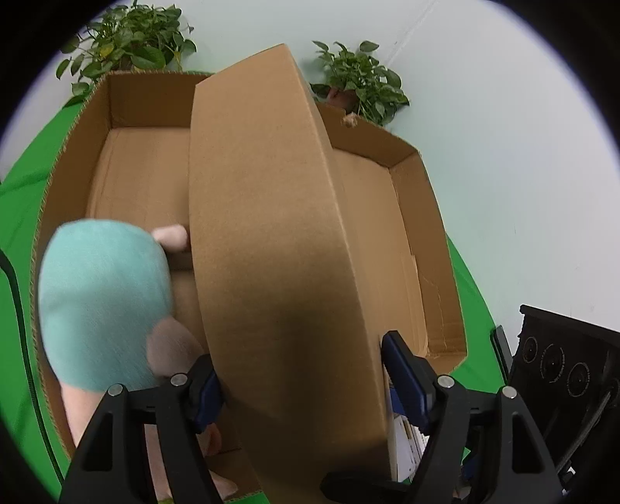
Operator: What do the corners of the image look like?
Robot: Dark, with rounded black vignetting.
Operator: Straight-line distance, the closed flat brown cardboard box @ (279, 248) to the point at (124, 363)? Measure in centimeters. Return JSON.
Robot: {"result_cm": 9.1}
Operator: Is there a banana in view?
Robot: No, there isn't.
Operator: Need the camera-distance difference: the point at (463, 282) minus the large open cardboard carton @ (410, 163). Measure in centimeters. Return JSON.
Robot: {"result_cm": 21.7}
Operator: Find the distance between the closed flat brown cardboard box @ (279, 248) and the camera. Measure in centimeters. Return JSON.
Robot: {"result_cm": 8.4}
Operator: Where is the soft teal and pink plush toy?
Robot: The plush toy is in the open cardboard box, on its left side.
